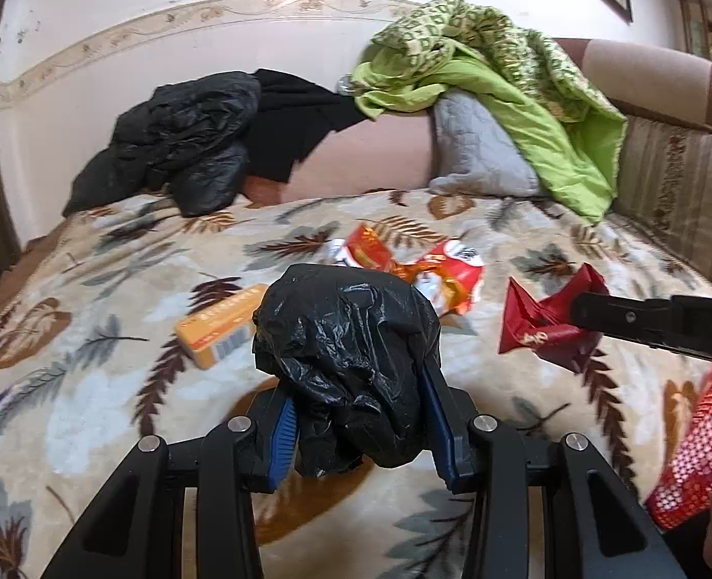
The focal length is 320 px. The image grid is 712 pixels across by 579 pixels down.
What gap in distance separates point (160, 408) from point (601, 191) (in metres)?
0.93

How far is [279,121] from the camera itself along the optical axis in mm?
622

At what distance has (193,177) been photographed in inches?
20.90

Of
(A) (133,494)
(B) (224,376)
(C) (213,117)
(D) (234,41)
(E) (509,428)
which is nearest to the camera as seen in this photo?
(A) (133,494)

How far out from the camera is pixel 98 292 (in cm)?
32.4

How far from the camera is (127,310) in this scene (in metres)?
0.27

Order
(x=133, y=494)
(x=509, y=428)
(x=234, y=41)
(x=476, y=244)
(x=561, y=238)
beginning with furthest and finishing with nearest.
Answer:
(x=234, y=41) → (x=561, y=238) → (x=476, y=244) → (x=509, y=428) → (x=133, y=494)

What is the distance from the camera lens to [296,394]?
0.09 meters

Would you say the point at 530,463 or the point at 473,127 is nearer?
the point at 530,463

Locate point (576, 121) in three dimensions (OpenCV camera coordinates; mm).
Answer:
(621, -469, 630)

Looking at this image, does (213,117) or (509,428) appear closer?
(509,428)

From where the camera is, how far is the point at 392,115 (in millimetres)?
701

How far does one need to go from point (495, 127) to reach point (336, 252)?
0.58 metres

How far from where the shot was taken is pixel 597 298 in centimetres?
12.3

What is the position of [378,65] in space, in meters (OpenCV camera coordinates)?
(0.059, -0.616, 0.705)

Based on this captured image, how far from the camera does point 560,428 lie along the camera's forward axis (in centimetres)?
18.1

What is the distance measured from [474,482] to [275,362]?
0.07 metres

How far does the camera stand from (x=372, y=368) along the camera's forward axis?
92 mm

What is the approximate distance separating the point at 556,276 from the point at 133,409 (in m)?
0.49

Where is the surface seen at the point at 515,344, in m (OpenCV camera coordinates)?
(0.076, 0.027, 0.136)

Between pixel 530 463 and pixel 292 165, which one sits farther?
pixel 292 165

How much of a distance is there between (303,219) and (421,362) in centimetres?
46.9

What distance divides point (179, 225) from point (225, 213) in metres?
0.09
